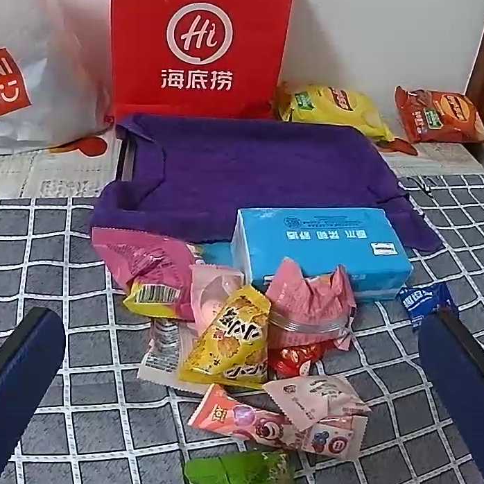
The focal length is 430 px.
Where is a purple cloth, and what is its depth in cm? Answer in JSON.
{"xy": [251, 166], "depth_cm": 55.7}
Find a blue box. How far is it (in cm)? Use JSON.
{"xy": [320, 249], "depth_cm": 37.3}
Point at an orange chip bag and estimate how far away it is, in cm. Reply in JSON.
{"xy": [442, 114], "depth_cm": 70.5}
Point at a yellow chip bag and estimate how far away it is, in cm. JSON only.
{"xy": [334, 107], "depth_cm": 65.0}
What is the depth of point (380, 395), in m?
0.310
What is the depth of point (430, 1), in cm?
66.0
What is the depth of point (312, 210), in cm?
41.3
